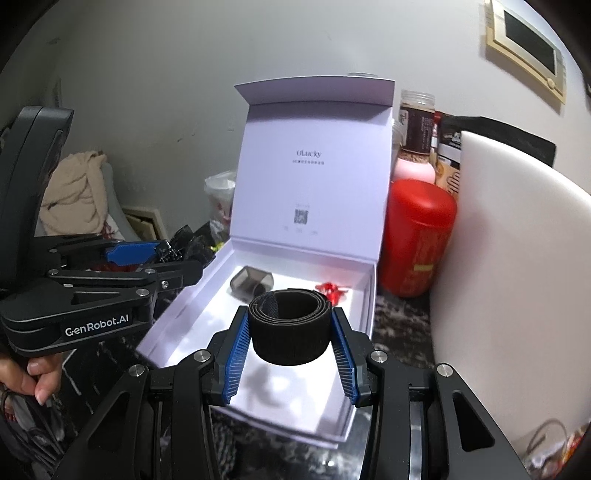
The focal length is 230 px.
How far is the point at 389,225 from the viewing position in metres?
0.27

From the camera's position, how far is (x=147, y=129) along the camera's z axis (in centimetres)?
60.2

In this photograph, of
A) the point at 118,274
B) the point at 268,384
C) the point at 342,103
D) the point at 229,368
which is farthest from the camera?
the point at 342,103

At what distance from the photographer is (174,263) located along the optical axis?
0.14 m

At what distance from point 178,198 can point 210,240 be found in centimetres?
39.4

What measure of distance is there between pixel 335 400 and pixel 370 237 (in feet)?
0.66

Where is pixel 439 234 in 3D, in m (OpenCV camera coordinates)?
(0.178, -0.021, 0.233)

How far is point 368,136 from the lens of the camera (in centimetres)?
26.5

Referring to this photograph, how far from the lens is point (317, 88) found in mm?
252

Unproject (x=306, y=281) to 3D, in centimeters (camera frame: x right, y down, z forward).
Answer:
(2.2, 4.4, 34.1)

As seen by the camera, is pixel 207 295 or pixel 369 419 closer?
pixel 369 419

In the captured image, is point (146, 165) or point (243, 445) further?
point (146, 165)

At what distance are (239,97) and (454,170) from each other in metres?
0.48

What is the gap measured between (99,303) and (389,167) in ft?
1.03

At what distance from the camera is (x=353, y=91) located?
0.787 ft

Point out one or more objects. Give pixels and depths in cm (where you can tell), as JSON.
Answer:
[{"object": "small red clip", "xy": [330, 289]}, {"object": "smoky translucent case", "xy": [250, 282], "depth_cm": 29.9}, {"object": "coiled black hook-and-loop strap", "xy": [290, 325], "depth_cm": 9.7}]

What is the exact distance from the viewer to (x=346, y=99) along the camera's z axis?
264 millimetres

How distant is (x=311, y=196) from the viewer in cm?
30.0
